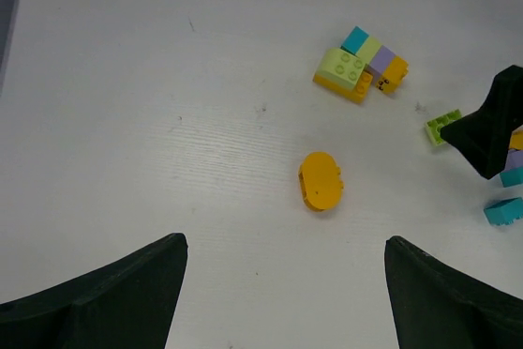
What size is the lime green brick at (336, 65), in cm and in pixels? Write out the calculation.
Physical span ≈ 4.7 cm
Endpoints: (322, 58), (359, 77)
Apparent span = √((359 − 322)² + (77 − 58)²) = 42 px
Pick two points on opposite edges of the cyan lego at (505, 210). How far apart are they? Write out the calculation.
Physical span ≈ 2.7 cm
Endpoints: (501, 201), (511, 223)
Apparent span = √((511 − 501)² + (223 − 201)²) = 24 px
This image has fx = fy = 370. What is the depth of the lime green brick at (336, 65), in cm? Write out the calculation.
Distance = focal length × physical span / apparent span = 370 × 4.7 / 42 = 41.4 cm
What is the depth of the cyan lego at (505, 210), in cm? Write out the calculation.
Distance = focal length × physical span / apparent span = 370 × 2.7 / 24 = 41.6 cm
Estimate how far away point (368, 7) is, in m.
0.462
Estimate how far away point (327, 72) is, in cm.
40.8
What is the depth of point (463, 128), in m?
0.347
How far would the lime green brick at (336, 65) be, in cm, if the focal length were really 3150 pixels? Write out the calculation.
Distance = focal length × physical span / apparent span = 3150 × 4.7 / 42 = 352.5 cm
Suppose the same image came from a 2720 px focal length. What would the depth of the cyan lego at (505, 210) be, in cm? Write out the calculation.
Distance = focal length × physical span / apparent span = 2720 × 2.7 / 24 = 306.0 cm
